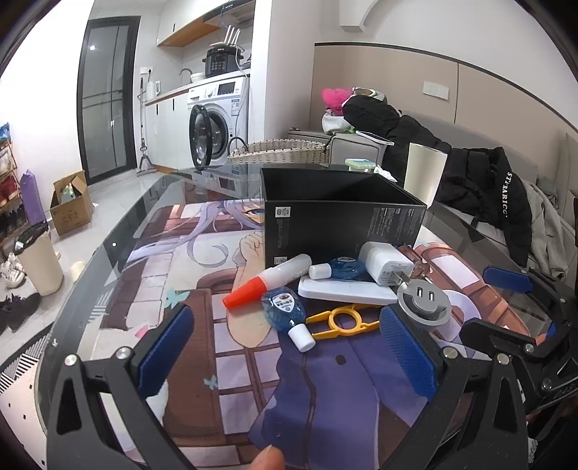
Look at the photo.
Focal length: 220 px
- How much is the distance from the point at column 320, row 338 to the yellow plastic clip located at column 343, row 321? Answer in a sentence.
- The segment joining the point at column 320, row 338 and the yellow plastic clip located at column 343, row 321 has a length of 2.8 centimeters.
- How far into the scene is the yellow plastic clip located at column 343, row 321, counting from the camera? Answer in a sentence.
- Looking through the camera, the yellow plastic clip located at column 343, row 321 is about 17.1 centimeters away.
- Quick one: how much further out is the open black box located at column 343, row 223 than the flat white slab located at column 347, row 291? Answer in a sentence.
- The open black box located at column 343, row 223 sits deeper in the scene than the flat white slab located at column 347, row 291, by 2.8 centimeters.
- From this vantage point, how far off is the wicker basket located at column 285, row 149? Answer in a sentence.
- The camera sees the wicker basket located at column 285, row 149 at a depth of 91.9 centimeters.
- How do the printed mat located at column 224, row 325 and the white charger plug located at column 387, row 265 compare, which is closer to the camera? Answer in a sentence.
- Out of the printed mat located at column 224, row 325 and the white charger plug located at column 387, row 265, closest to the camera is the printed mat.
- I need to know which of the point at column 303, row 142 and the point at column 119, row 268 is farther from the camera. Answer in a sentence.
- Out of the point at column 303, row 142 and the point at column 119, row 268, the one further from the camera is the point at column 303, row 142.
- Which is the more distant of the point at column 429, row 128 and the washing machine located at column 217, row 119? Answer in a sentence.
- Checking the point at column 429, row 128 against the washing machine located at column 217, row 119, the farther from the camera turns out to be the washing machine located at column 217, row 119.
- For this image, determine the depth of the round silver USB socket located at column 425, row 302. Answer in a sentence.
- The estimated depth of the round silver USB socket located at column 425, row 302 from the camera is 16.4 centimeters.
